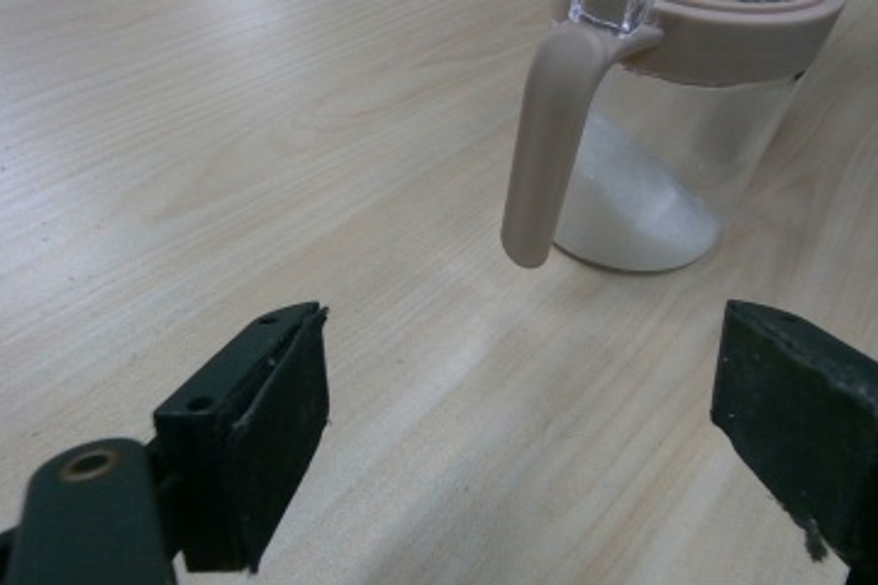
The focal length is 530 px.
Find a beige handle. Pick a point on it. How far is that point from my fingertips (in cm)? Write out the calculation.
Where the fingertips would meet: at (525, 328), depth ≈ 11.4 cm
Beige handle: at (581, 49), depth ≈ 12.3 cm
Ahead = object depth − fingertip depth = 12.3 − 11.4 = 0.9 cm
Right of the fingertips ≈ 1.4 cm
Down from the fingertips ≈ -6.4 cm
Straight-line distance = √(ahead² + right² + down²) = √(0.9² + 1.4² + (-6.4)²) = 6.6 cm
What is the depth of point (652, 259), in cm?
19.1
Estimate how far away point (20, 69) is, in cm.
26.9
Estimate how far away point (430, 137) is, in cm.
24.9
